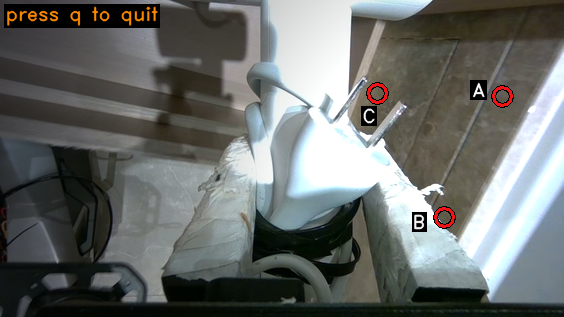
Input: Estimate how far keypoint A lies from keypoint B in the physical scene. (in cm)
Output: Best guess: 18 centimeters.
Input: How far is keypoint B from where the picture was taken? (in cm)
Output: It's roughly 42 centimeters from the lens.
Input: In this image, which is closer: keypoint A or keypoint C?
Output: It looks like keypoint A is nearer.
